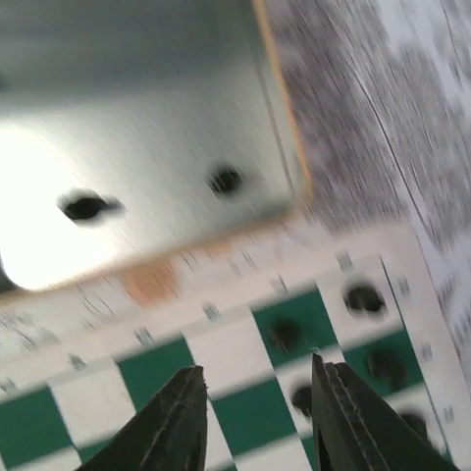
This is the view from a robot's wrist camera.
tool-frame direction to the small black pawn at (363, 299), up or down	Down
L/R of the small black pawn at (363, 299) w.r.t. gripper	Right
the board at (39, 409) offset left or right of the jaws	Left 118 millimeters
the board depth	216 millimeters
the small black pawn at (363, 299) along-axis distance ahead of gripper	117 millimeters
